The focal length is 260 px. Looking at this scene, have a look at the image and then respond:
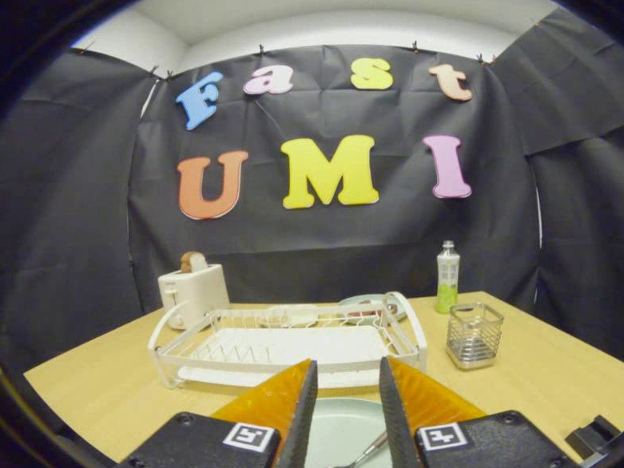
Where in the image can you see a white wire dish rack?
(288, 346)

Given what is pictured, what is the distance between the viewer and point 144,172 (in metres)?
0.97

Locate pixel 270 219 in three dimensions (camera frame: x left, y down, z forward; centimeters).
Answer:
(15.2, -6.3, 93.2)

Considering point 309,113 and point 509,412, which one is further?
point 309,113

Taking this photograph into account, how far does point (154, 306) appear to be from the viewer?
958 millimetres

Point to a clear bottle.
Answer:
[446,278]

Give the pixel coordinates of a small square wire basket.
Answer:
[474,335]

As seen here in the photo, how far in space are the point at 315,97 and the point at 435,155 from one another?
56.5 cm

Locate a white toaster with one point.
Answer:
[192, 288]

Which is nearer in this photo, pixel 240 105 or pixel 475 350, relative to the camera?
pixel 475 350

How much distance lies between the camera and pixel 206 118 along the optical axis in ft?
3.18

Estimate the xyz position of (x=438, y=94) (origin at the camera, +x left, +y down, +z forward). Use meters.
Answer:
(-0.527, -0.756, 0.898)

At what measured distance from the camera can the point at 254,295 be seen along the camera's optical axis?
920 mm

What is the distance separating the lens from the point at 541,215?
2.462ft

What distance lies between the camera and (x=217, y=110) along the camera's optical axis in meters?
0.97

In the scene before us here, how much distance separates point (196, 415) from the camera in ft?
0.20

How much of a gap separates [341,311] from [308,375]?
17.14 inches

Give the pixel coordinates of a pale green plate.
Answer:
[343,454]

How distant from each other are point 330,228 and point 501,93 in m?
1.18

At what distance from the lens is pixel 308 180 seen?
933 mm

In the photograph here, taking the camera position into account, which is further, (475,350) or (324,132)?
(324,132)

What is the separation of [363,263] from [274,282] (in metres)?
0.33
